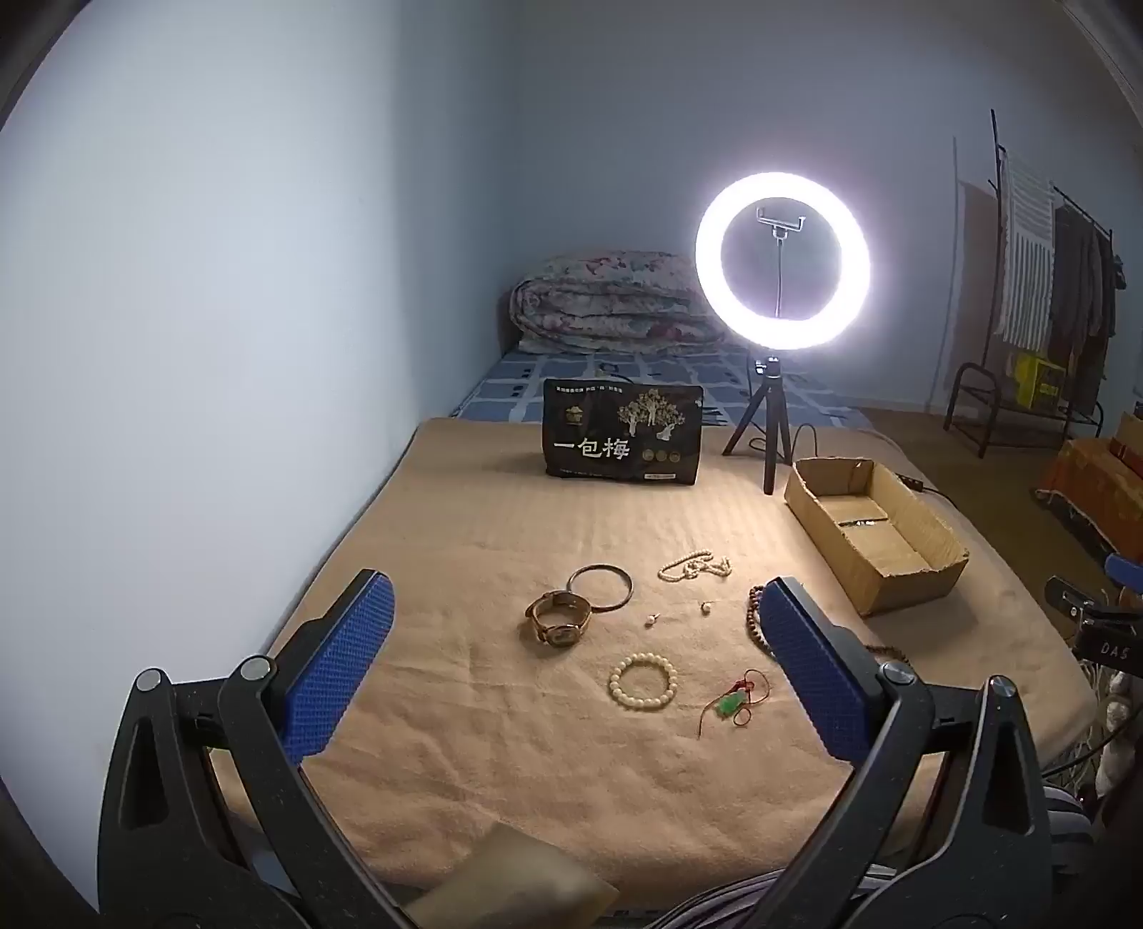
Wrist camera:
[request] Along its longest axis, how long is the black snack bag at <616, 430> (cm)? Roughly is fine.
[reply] 23 cm
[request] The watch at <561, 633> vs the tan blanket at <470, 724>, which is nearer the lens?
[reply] the tan blanket
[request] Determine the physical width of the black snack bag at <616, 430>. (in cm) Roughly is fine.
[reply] 14 cm
